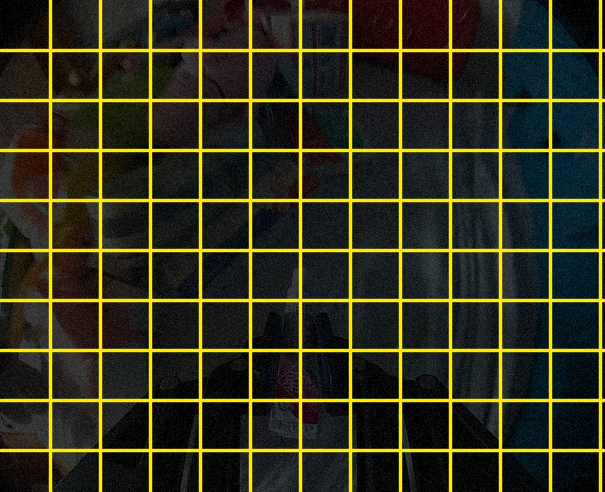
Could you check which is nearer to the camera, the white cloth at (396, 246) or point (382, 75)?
the white cloth at (396, 246)
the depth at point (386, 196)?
about 18.4 centimeters
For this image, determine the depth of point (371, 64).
about 29.2 centimeters
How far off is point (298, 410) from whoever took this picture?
about 8.4 centimeters
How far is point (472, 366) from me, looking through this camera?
about 12.5 centimeters
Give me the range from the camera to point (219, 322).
about 15.7 centimeters
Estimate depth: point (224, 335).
about 15.3 centimeters
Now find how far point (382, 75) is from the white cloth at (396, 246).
about 31.3 centimeters
